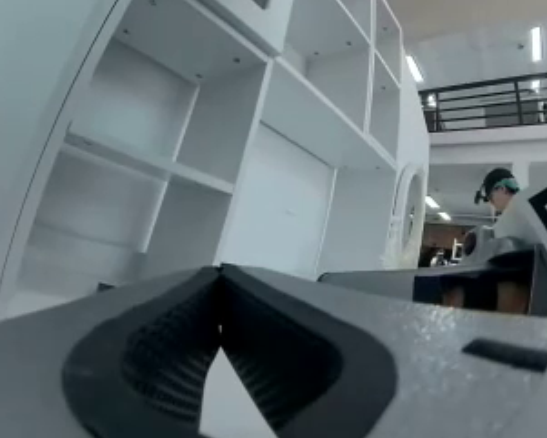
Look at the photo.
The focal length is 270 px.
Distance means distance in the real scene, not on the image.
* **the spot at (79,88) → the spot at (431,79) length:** 606.6 cm.
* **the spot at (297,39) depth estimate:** 79.0 cm.
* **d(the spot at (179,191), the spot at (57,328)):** 50.3 cm.
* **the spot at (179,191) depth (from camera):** 54.1 cm.
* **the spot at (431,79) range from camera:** 468.1 cm.
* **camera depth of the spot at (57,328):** 6.3 cm.
